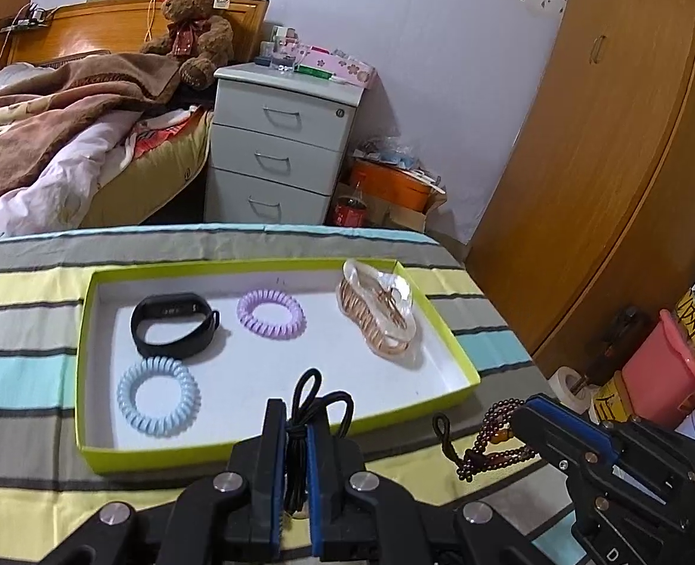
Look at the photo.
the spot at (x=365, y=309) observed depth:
29.3 cm.
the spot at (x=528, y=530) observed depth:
20.3 cm.
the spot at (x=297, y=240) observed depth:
39.1 cm.
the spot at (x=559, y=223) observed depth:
83.5 cm.
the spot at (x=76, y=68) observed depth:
74.6 cm.
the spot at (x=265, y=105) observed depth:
88.3 cm.
